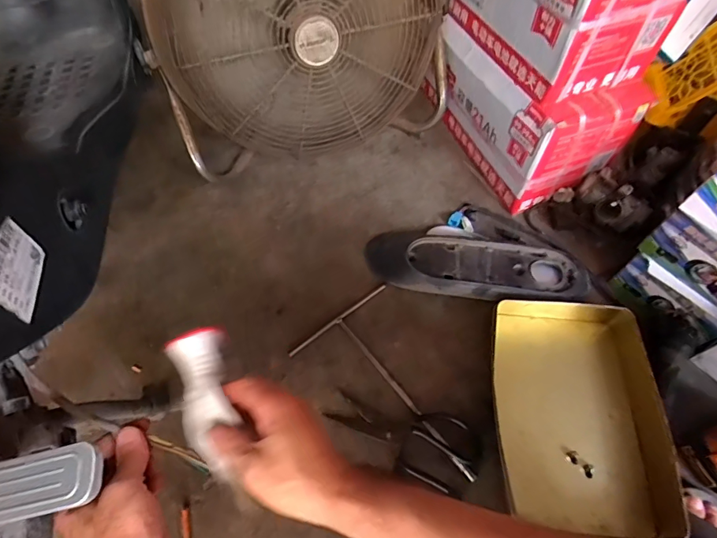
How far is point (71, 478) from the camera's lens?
0.272 meters

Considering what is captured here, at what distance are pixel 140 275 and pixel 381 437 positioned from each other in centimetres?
50.0

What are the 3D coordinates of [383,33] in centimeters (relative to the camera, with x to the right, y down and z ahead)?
(6.4, -61.3, 110.8)

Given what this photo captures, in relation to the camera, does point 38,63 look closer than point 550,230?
Yes

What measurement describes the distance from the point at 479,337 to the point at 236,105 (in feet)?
1.761

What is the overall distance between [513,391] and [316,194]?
1.638ft

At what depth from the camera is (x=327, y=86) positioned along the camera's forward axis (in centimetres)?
71.2

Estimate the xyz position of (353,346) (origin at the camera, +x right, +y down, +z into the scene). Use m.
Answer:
(-0.009, 0.122, 0.670)

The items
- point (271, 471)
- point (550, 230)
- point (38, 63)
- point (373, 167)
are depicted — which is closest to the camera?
point (271, 471)

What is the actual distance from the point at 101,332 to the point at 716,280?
3.024 ft

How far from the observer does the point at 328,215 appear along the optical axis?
807mm

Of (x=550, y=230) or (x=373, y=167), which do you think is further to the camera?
(x=373, y=167)

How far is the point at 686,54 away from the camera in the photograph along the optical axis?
70.1cm

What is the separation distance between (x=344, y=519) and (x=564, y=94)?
26.29 inches

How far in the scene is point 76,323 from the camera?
705mm

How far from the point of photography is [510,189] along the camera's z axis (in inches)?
31.53

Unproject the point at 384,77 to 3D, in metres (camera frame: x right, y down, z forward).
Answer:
(0.044, -0.327, 0.724)

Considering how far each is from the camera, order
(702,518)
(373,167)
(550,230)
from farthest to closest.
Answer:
1. (373,167)
2. (550,230)
3. (702,518)

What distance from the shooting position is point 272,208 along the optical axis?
0.815m

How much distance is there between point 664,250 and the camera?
0.616 metres

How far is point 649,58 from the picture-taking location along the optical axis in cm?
67.3

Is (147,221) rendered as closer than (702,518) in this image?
No

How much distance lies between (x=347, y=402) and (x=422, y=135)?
1.965ft
